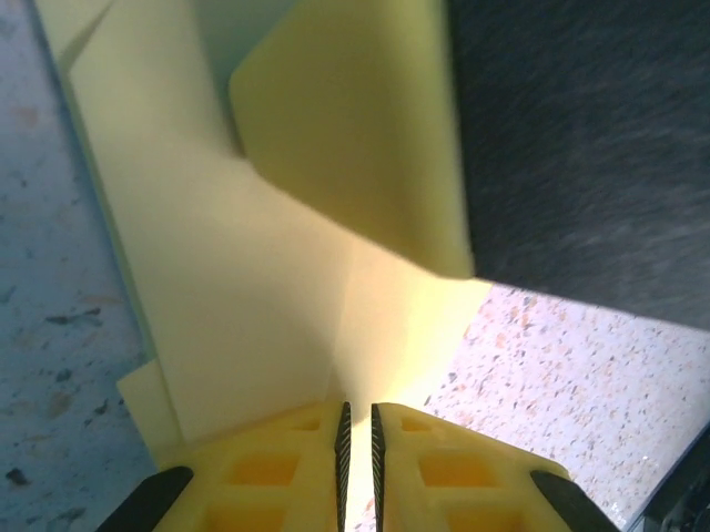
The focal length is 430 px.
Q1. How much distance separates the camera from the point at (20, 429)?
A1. I'd estimate 6.3 cm.

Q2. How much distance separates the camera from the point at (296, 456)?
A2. I'd estimate 6.9 cm.

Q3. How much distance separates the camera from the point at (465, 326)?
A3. I'd estimate 11.5 cm.

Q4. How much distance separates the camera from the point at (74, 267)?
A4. I'd estimate 6.1 cm.

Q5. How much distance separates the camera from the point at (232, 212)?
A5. I'd estimate 7.2 cm.

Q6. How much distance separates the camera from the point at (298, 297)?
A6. I'd estimate 8.4 cm.

